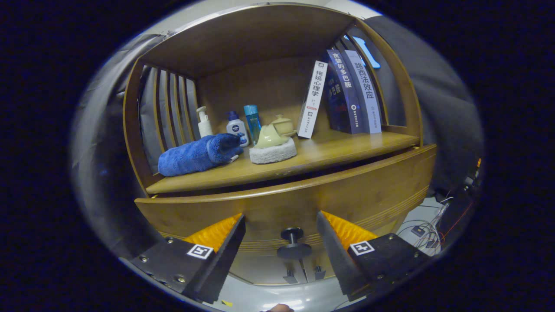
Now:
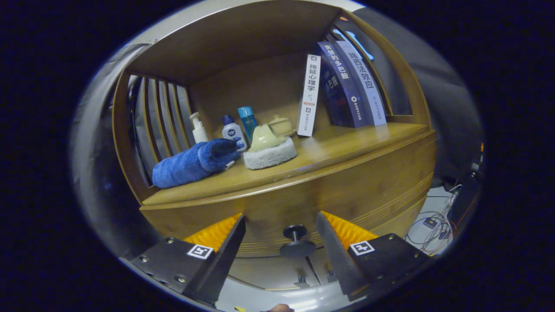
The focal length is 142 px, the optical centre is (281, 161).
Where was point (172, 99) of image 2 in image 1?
[181, 91]
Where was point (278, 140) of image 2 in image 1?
[281, 140]
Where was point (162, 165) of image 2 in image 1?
[169, 154]
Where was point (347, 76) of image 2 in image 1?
[349, 85]
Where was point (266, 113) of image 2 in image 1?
[269, 112]
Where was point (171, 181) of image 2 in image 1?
[177, 170]
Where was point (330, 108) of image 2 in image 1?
[330, 114]
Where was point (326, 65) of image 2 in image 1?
[332, 73]
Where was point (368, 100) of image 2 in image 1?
[366, 110]
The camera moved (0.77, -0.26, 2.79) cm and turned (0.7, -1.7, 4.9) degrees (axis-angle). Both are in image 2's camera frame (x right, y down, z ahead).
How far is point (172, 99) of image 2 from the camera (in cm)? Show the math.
Match in image 1: (181, 91)
Lens distortion: too large to triangulate
Depth by eye ≈ 31.2 cm
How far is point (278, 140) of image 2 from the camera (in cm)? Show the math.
Match in image 1: (281, 140)
Lens distortion: small
With the camera's turn undone = (281, 140) rotated by (-0.7, 1.7, -4.9) degrees = (283, 142)
Disparity in x = 283 - 278 = 5 px, too small to triangulate
Depth by eye ≈ 18.9 cm
